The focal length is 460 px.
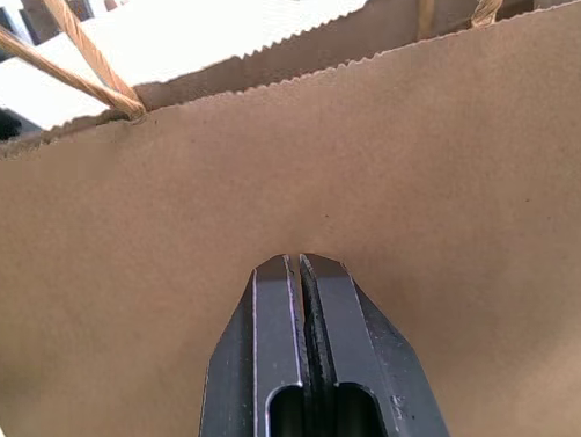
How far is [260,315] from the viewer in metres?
0.078

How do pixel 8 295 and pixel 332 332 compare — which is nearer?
pixel 332 332

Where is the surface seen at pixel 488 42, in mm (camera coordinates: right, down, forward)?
(37, -33, 89)

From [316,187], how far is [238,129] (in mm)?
20

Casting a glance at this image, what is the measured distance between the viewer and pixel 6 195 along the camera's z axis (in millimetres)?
92

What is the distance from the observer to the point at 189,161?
94mm

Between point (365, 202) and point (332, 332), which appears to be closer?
point (332, 332)

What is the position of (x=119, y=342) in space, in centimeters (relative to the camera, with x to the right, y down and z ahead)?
(-4.1, 3.0, 10.7)

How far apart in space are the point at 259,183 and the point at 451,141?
0.040m

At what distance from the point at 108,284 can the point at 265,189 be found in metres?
0.042

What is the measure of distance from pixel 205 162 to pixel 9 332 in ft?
0.203

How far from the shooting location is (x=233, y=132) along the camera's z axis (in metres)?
0.093

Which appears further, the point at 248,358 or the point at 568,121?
the point at 568,121

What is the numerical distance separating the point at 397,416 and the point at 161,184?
0.210 ft

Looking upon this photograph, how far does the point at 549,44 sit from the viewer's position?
0.296 feet

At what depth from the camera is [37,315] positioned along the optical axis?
101mm

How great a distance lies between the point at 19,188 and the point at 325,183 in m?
0.065

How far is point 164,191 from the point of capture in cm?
9.6

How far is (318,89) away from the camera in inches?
3.62

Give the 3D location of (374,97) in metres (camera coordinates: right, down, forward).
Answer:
(0.016, -0.024, 0.092)

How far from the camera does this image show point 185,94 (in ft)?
0.328
